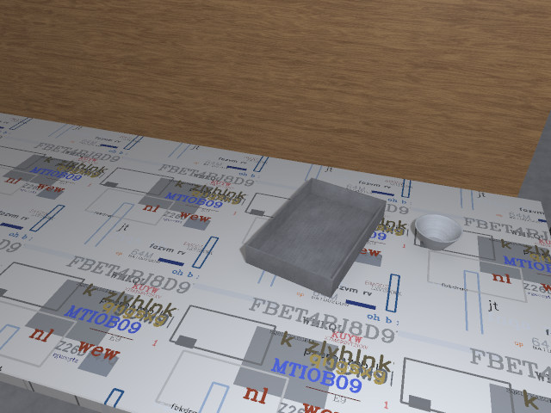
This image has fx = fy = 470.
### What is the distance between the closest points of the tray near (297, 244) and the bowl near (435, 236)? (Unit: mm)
74

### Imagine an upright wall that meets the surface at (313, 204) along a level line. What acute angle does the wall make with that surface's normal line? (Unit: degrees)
0

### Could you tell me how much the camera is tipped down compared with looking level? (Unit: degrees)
36

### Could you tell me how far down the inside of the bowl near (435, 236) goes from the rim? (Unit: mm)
41

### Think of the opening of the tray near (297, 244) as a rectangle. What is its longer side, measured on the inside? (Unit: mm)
273

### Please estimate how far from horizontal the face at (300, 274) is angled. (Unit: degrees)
90

